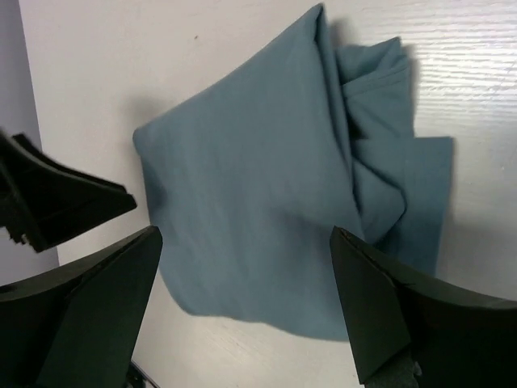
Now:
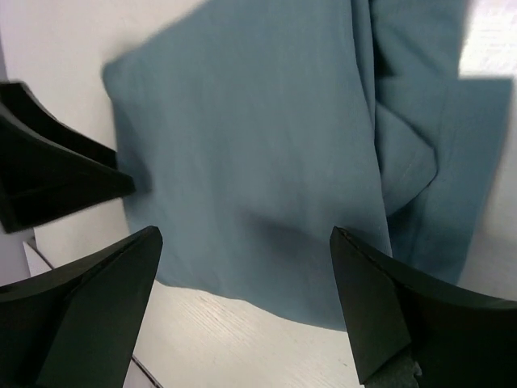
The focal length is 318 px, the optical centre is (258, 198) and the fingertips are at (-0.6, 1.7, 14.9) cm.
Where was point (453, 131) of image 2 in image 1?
[414, 176]
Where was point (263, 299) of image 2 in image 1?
[278, 321]
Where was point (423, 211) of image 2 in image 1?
[399, 238]
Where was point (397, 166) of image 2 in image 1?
[373, 207]
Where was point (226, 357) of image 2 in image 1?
[248, 380]
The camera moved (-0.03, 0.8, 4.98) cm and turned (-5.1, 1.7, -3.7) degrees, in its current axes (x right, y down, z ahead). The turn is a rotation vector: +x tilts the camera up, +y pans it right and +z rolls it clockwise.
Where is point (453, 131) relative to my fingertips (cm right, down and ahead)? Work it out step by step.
In image 1: (414, 176)
Lens distortion: small
With the camera's turn undone = (414, 176) rotated by (5.1, -1.7, 3.7) degrees = (406, 158)
Shift in x = 406 - 453 = -47 px
Pixels from centre = 406 - 258 = 148 px
Depth = (focal length * move right - pixels from centre * move ahead) / shift = (318 * (-0.03) - 148 * 4.98) / (-47) = (-9.54 - 737.04) / (-47) = -746.58 / (-47) = 15.9 cm
Right of the camera ~ 9.9 cm
Down from the camera ~ -3.4 cm
From the fingertips = (right, down, depth) - fingertips = (9.9, -3.4, 15.9) - (-0.6, 1.7, 14.9) = (10.5, -5.1, 1.0) cm
Between the fingers? no
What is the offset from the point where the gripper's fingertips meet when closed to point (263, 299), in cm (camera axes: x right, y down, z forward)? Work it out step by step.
In image 1: (278, 321)
Lens distortion: small
With the camera's turn undone = (278, 321) rotated by (5.1, -1.7, 3.7) degrees = (261, 290)
Shift in y = 290 - 299 = -9 px, too small to triangulate
Depth by eye ~ 22.5 cm
Right of the camera = (x - centre x) * depth / focal length = (263 - 258) * 22.5 / 318 = 0.4 cm
Down from the camera = (y - centre y) * depth / focal length = (299 - 198) * 22.5 / 318 = 7.1 cm
From the fingertips = (right, down, depth) - fingertips = (0.4, 7.1, 22.5) - (-0.6, 1.7, 14.9) = (1.0, 5.4, 7.6) cm
Between the fingers? no
